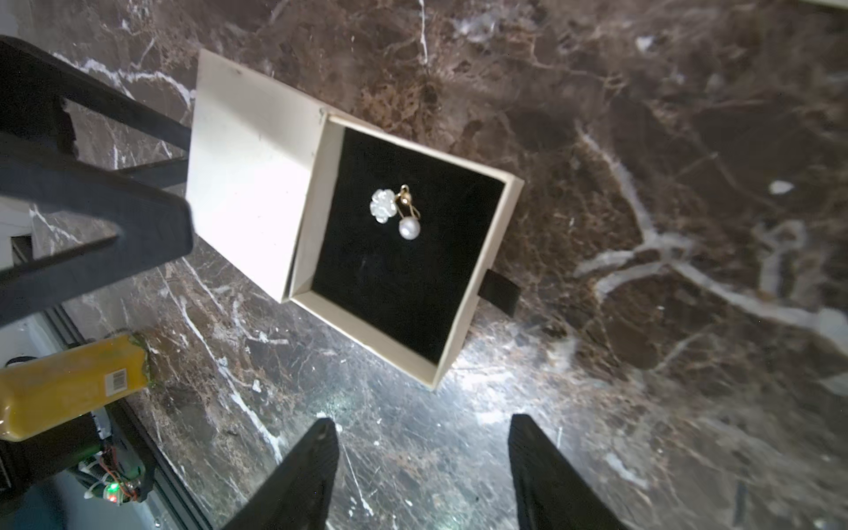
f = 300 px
Move the end effector until it points at the earrings seen at x=389, y=209 — how far in each direction, sideways and vertical? Answer: left: 0.01 m / up: 0.05 m
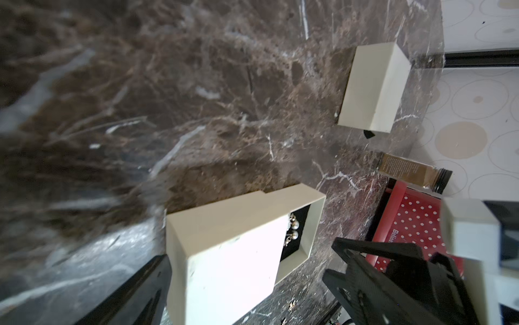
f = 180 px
Move the end effector until it points at the cream sleeve seen at x=224, y=267 — how far in each direction, sideways and vertical? Answer: left: 0.02 m / down: 0.01 m
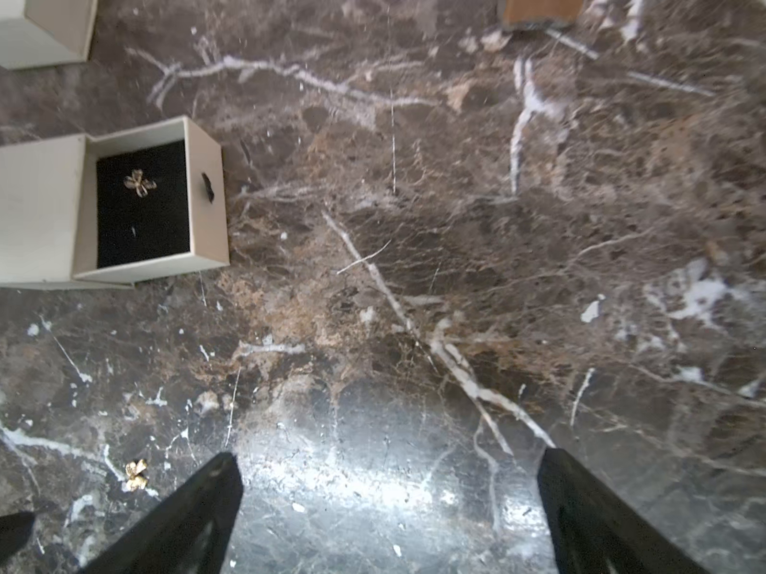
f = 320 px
Move the end effector until it points at the jewelry box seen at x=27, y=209 — how far in each direction, sideways and vertical? Answer: left: 0.21 m / up: 0.04 m
